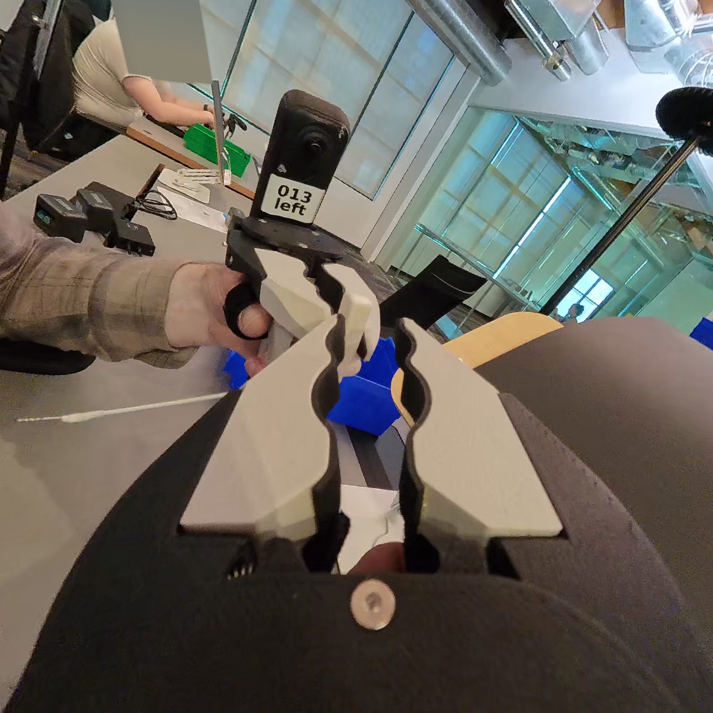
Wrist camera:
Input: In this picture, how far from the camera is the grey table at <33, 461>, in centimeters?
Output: Approximately 32.6 centimeters.
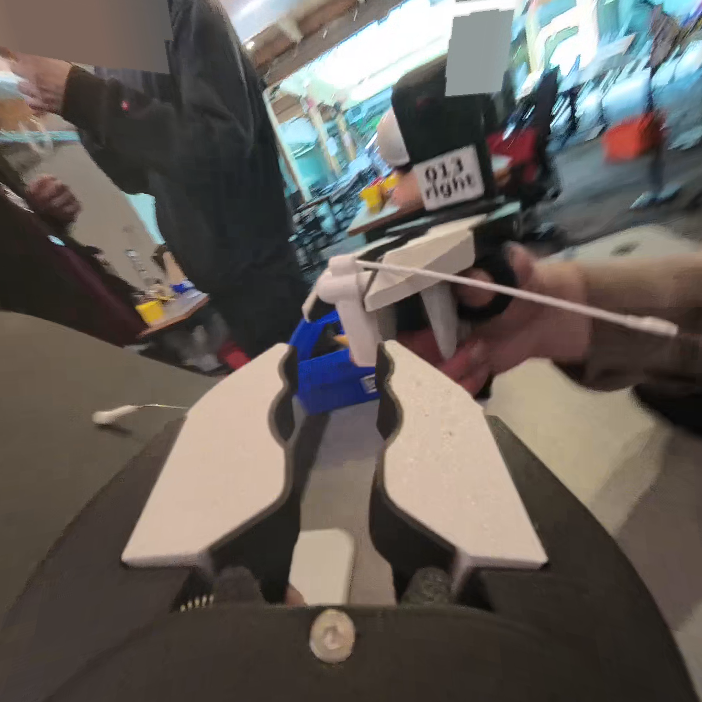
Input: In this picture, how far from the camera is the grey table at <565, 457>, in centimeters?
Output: Approximately 35.9 centimeters.
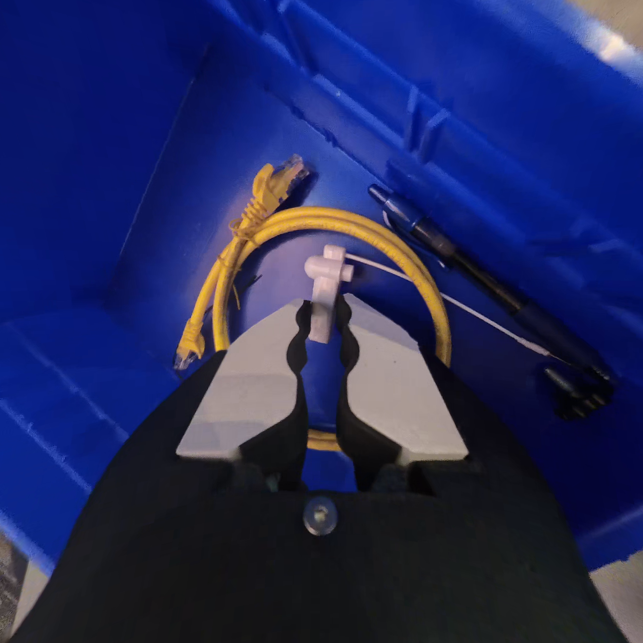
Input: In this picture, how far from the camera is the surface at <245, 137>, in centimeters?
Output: Approximately 15.1 centimeters.
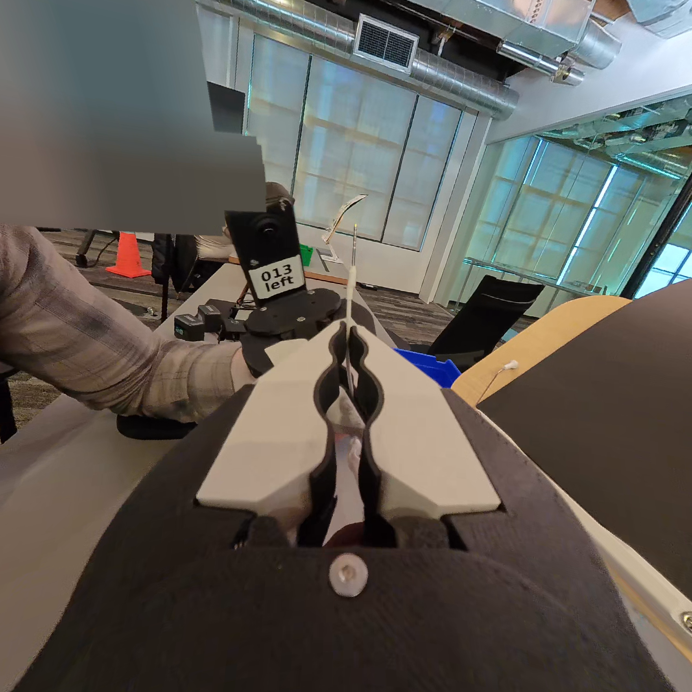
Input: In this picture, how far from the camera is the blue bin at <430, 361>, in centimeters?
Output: Approximately 70.0 centimeters.
